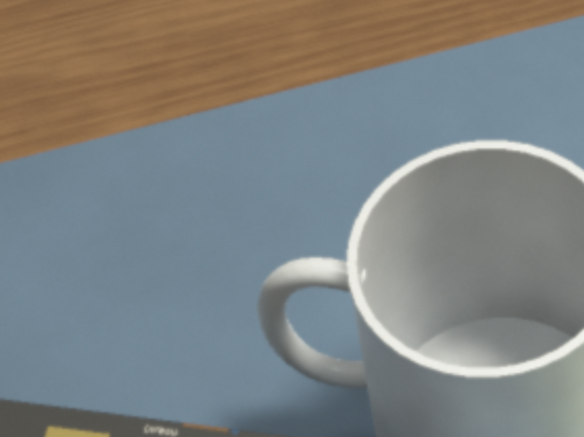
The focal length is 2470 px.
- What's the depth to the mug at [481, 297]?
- 90.8 cm
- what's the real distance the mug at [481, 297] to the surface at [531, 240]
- 4.5 cm
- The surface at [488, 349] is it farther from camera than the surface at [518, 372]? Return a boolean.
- True
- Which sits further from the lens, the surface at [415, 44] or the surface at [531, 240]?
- The surface at [415, 44]
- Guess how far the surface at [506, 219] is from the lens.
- 86.4 cm
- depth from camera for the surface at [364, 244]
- 82.4 cm
